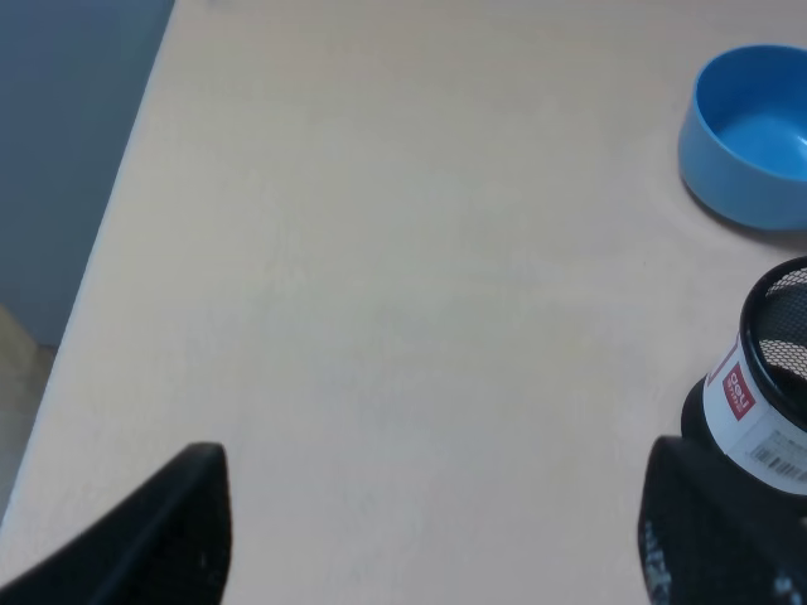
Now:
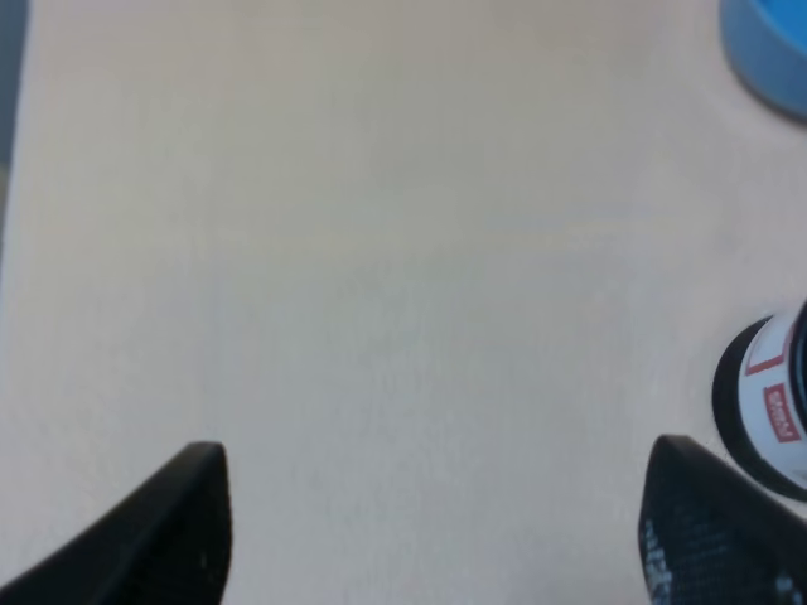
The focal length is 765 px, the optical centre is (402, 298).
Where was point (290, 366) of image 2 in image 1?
[324, 365]
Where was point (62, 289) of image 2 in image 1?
[132, 290]
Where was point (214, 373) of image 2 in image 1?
[256, 365]
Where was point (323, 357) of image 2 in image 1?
[354, 360]
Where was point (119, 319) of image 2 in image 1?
[178, 317]
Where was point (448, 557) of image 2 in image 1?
[452, 534]
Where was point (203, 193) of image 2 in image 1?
[266, 231]
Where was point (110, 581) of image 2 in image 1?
on the gripper
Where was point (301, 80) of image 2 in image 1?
[357, 162]
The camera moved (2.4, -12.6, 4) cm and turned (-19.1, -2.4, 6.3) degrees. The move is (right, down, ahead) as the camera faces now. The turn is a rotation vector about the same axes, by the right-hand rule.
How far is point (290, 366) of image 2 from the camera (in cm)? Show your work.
Match in image 1: (324, 365)
Lens distortion: small
Without the rotation = (324, 365) rotated by (19.1, 2.4, -6.3) degrees = (349, 113)
Shift in y = 113 - 366 = -253 px
Pixels from centre = 113 - 298 = -185 px
Depth = (focal length * move down - pixels from centre * move ahead) / shift = (765 * (-12.6) - (-185) * 4) / (-253) = (-9639 - (-740)) / (-253) = -8899 / (-253) = 35.2 cm
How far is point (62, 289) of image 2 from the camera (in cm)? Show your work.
Match in image 1: (132, 290)
Lens distortion: small
Without the rotation = (132, 290) rotated by (19.1, 2.4, -6.3) degrees = (140, 57)
Shift in y = 57 - 289 = -232 px
Pixels from centre = 57 - 298 = -241 px
Depth = (focal length * move down - pixels from centre * move ahead) / shift = (765 * (-12.6) - (-241) * 4) / (-232) = (-9639 - (-964)) / (-232) = -8675 / (-232) = 37.4 cm
